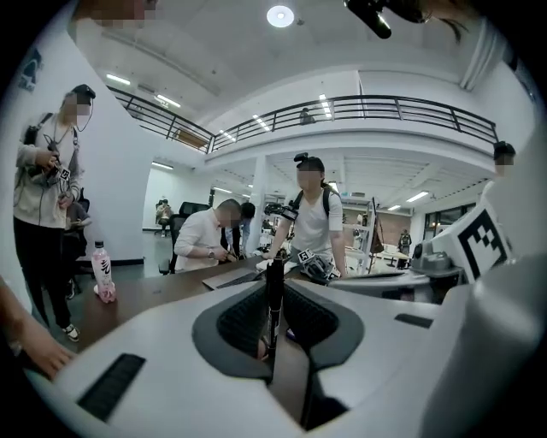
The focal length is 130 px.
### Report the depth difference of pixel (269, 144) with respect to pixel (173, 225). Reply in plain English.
Pixel (269, 144) sits deeper in the scene than pixel (173, 225), by 4.6 ft.

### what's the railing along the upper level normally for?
It keeps people from falling off the edge of the upper floor.

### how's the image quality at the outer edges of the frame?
dark, with fisheye vignetting

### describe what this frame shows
A fisheye view of a bright indoor workspace with several people around a table, some wearing head-mounted gear, a drink bottle on the left, and a railed balcony above.

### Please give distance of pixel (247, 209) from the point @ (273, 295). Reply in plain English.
Measured point to point, pixel (247, 209) and the point @ (273, 295) are 5.2 ft apart.

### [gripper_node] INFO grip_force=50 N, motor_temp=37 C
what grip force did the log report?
50 N

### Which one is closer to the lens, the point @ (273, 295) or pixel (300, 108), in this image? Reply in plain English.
Depth-wise, of the point @ (273, 295) and pixel (300, 108), the nearer is the point @ (273, 295).

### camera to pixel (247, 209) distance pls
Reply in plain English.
The camera sees pixel (247, 209) at a depth of 5.4 ft.

